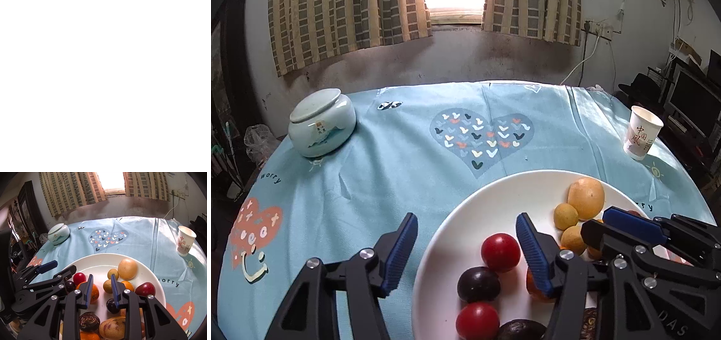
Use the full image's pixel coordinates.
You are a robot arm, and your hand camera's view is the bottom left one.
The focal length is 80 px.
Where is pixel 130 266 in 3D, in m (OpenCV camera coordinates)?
(0.055, 0.020, 0.152)

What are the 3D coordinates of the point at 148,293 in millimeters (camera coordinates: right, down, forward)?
(77, 63, 107)

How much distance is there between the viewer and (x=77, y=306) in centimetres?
6.3

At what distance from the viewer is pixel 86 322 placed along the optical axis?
0.305 feet

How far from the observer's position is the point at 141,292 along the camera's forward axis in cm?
11.4

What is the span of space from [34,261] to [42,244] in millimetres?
891

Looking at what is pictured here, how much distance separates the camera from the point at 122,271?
0.516 feet

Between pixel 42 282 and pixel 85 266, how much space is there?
13.1cm

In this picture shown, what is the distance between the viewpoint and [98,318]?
4.23 inches

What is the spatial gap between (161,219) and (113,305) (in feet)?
1.508

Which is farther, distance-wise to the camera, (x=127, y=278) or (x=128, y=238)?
(x=128, y=238)

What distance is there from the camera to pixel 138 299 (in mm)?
67

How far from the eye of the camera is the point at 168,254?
0.183m

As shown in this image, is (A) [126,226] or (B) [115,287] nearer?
(B) [115,287]

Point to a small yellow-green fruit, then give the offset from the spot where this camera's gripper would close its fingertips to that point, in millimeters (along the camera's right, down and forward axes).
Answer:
[107,286], offset (8, 22, 18)

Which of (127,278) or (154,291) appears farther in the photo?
(127,278)

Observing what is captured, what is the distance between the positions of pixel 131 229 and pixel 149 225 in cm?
10.8

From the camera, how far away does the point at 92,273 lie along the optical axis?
200mm
